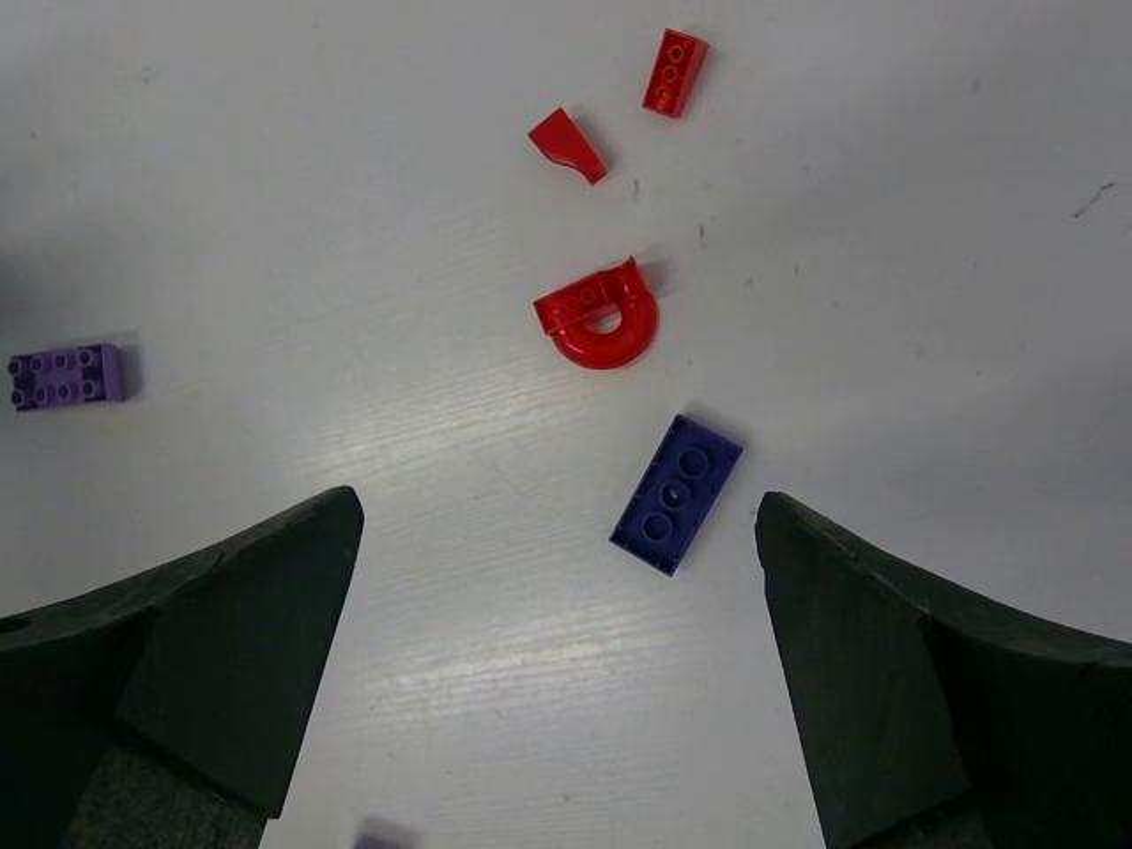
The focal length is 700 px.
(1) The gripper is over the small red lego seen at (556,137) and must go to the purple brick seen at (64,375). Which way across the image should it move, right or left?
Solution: left
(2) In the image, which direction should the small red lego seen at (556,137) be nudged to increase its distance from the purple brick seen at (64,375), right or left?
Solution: right
